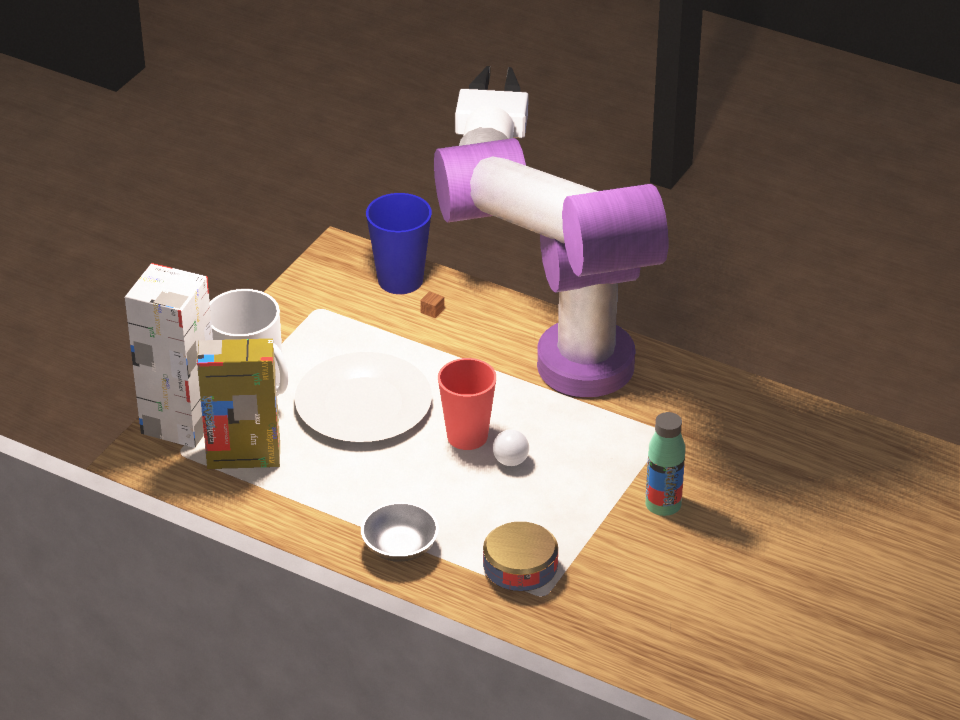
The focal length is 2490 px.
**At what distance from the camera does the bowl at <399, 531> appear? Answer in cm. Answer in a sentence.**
I'd estimate 287 cm.

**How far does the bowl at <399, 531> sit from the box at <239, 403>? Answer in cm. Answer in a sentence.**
My estimate is 24 cm.

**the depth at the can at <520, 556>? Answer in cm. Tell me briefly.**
Maybe 279 cm.

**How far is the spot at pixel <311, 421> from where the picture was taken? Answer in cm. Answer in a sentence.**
The camera is 300 cm from the spot at pixel <311, 421>.

